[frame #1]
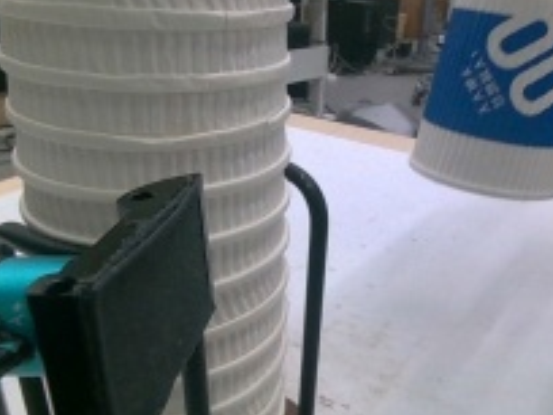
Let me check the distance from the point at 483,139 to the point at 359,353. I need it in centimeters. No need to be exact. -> Approx. 14 cm
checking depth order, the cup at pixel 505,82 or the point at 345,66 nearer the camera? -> The cup at pixel 505,82
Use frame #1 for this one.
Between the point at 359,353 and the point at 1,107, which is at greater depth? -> The point at 1,107
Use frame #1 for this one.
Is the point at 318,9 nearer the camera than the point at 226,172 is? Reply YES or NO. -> NO
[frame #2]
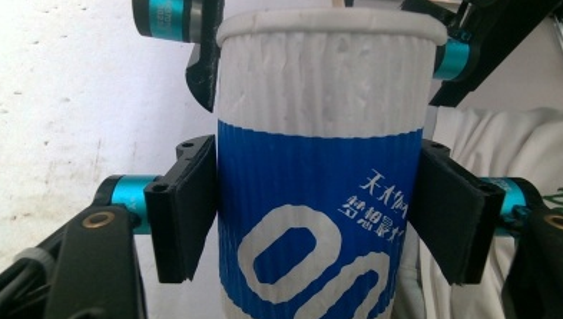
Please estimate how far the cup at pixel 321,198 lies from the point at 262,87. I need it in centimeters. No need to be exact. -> Approx. 3 cm
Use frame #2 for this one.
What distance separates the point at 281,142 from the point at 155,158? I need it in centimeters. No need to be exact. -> Approx. 15 cm
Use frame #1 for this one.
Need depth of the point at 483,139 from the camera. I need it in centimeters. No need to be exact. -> Approx. 24 cm
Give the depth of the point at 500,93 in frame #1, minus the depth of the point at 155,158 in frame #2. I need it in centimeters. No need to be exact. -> 4 cm
